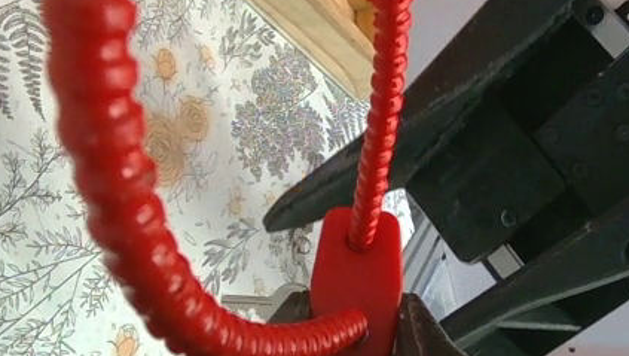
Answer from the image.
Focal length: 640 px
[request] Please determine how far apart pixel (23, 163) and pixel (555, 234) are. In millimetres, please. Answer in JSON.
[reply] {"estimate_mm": 242}
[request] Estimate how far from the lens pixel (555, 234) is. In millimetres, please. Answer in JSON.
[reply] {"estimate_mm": 219}
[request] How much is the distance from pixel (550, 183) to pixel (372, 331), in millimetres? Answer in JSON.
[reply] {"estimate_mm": 108}
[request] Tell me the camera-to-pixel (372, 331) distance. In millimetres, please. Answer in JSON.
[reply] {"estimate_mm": 128}
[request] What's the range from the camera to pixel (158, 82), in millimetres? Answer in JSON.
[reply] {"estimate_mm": 405}
